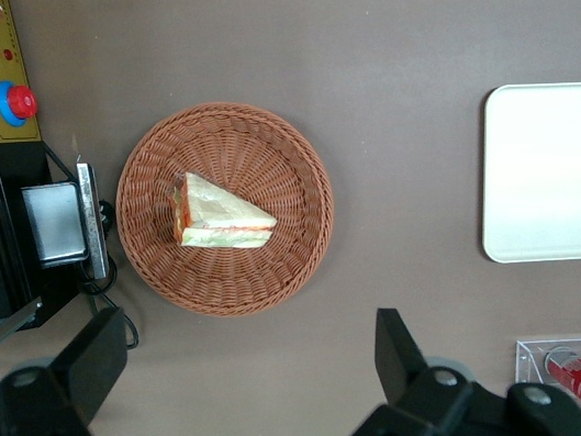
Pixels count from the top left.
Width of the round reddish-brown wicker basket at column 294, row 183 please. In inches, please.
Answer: 11.4 inches
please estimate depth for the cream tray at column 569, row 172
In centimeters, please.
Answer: 63.4 centimeters
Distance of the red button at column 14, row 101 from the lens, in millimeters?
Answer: 523 millimeters
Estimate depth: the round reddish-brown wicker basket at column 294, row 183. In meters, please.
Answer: 0.609 meters
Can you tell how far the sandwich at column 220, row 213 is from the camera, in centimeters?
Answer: 53.0 centimeters
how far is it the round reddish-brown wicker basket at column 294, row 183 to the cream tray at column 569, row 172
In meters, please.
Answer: 0.413 meters
